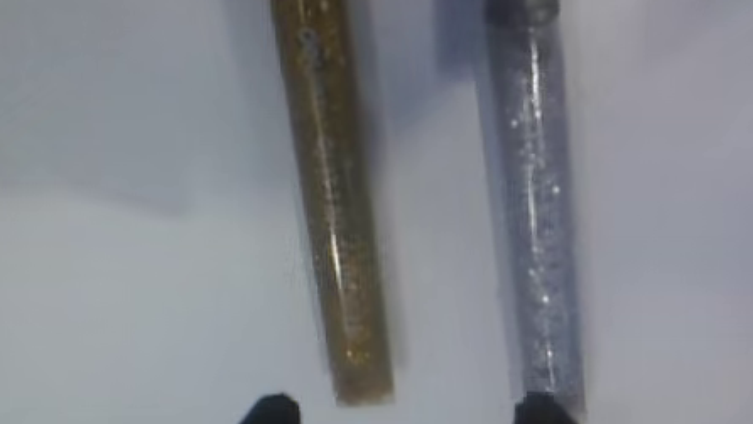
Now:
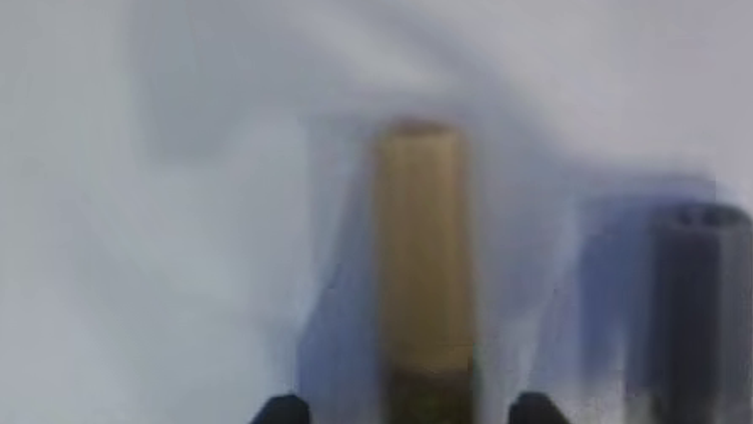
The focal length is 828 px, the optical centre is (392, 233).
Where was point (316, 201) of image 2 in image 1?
out of view
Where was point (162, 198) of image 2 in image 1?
out of view
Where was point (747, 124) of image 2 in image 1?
out of view
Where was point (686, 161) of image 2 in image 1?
out of view
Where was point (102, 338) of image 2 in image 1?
out of view
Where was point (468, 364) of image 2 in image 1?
out of view
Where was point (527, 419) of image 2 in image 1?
on the gripper
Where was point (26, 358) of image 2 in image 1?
out of view
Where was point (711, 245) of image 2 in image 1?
out of view
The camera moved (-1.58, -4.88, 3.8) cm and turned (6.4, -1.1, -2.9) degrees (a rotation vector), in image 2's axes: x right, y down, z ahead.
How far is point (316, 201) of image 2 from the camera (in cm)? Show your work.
In image 1: out of view, so can't triangulate
Estimated depth ≈ 11.5 cm
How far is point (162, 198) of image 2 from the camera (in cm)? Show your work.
In image 1: out of view, so can't triangulate
Estimated depth ≈ 11.4 cm
